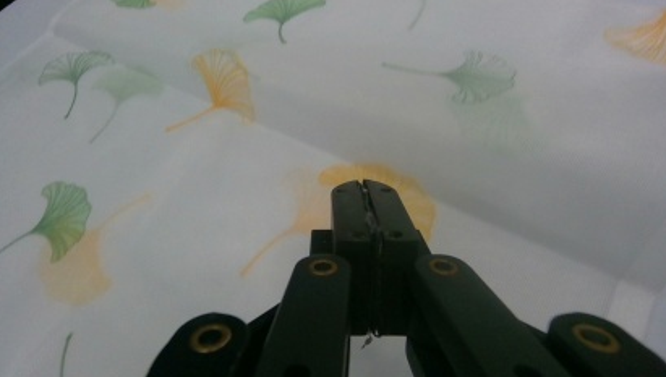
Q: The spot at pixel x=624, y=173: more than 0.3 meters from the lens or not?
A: no
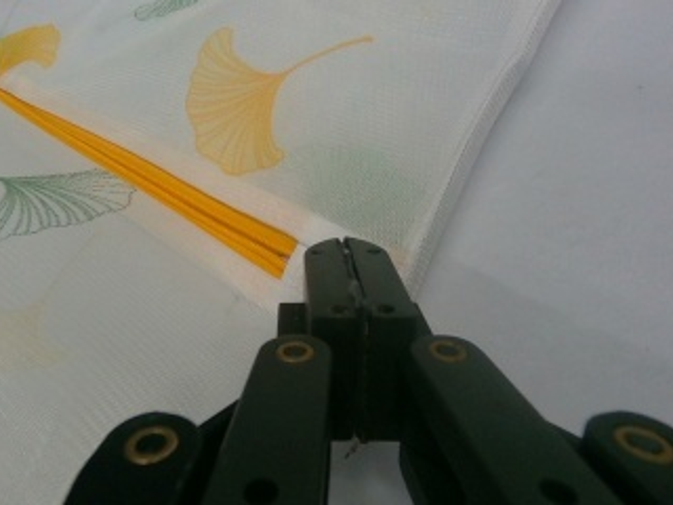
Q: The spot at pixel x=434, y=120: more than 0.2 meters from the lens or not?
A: no
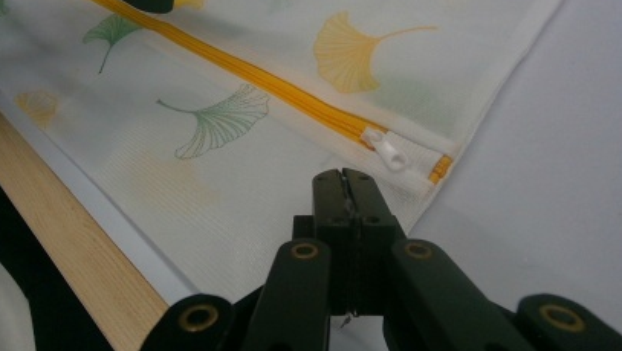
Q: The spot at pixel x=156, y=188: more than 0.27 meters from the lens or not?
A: no
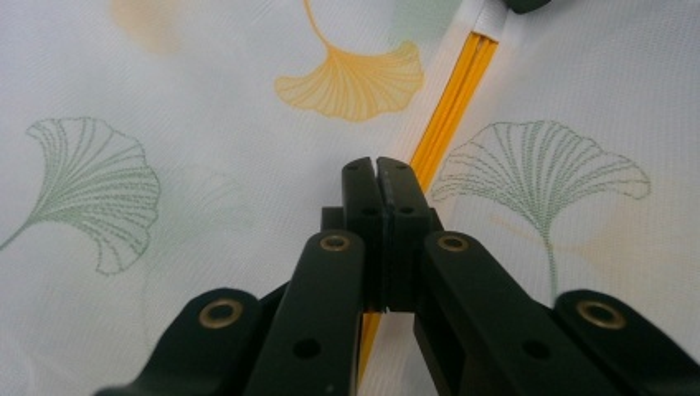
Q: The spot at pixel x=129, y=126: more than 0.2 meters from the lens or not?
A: no
